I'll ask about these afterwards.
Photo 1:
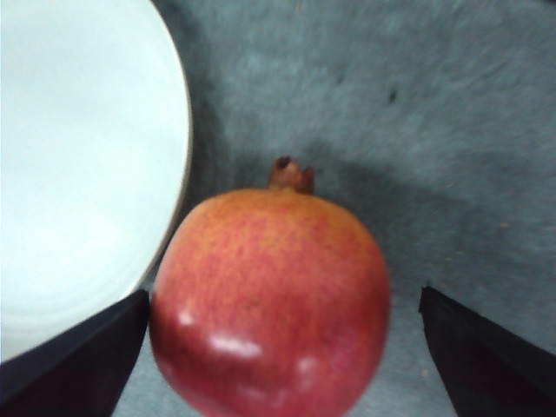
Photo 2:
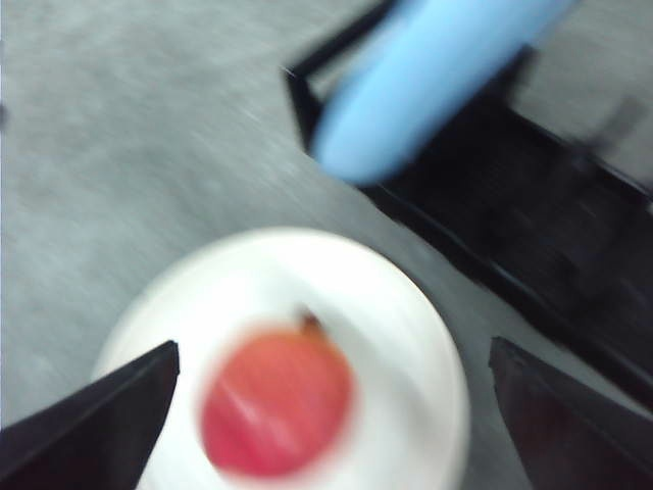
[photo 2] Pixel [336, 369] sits 0.240 m from the camera.
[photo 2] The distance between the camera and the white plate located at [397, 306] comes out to 0.267 m.
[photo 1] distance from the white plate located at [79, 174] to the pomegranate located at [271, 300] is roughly 0.148 m
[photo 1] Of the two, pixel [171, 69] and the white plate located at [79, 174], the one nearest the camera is pixel [171, 69].
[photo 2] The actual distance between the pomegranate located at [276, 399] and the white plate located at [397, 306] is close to 0.086 m.
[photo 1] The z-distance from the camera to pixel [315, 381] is 0.092 m.
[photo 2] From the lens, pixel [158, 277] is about 0.316 m away.
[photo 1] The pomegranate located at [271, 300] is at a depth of 0.095 m.
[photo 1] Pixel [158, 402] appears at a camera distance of 0.181 m.
